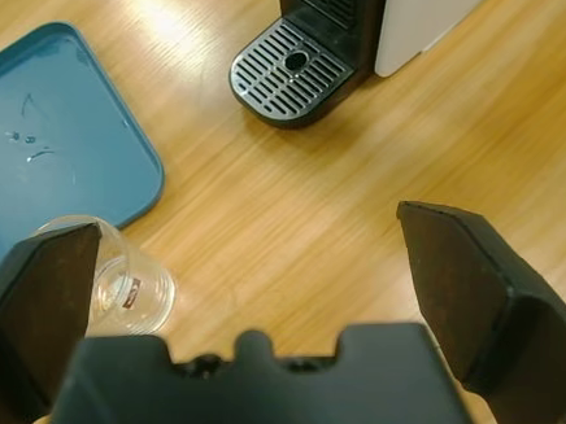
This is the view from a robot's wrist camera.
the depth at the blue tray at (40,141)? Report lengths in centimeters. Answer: Looks like 35.3 centimeters.
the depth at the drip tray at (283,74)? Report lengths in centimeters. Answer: Looks like 30.3 centimeters.
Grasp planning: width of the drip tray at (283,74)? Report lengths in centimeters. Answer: My estimate is 7.4 centimeters.
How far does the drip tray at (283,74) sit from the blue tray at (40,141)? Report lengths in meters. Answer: I'd say 0.227 meters.
